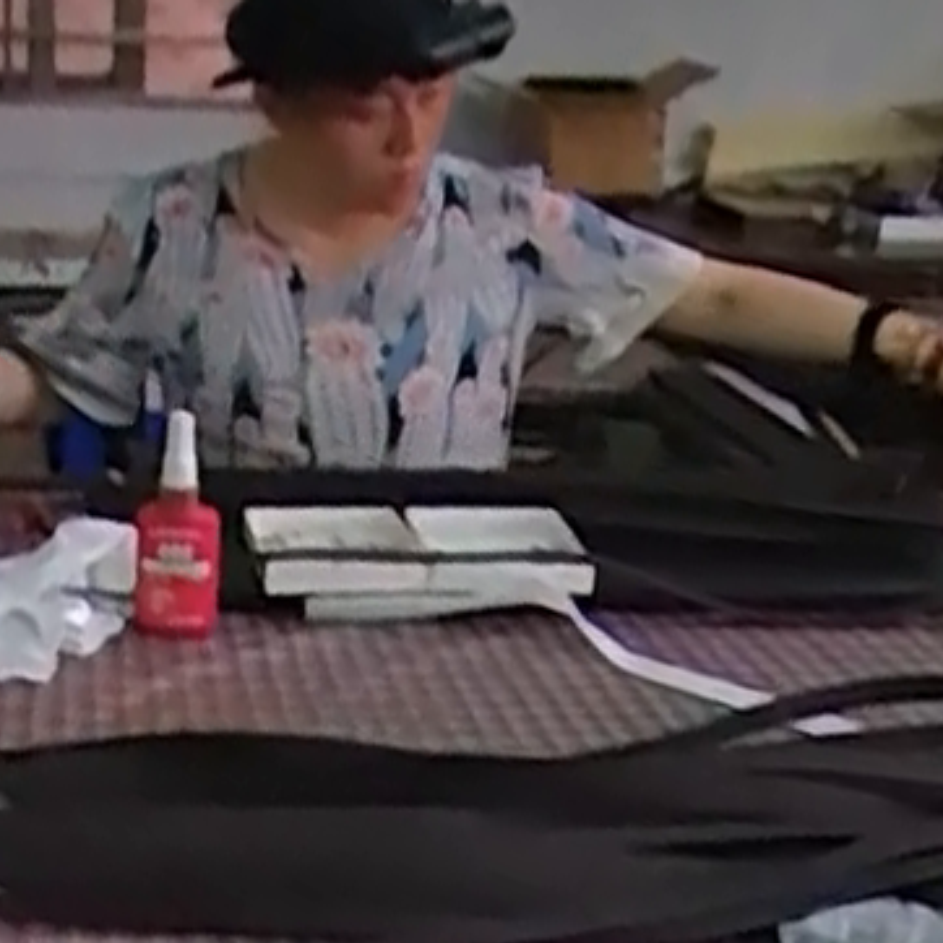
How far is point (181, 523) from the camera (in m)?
1.198
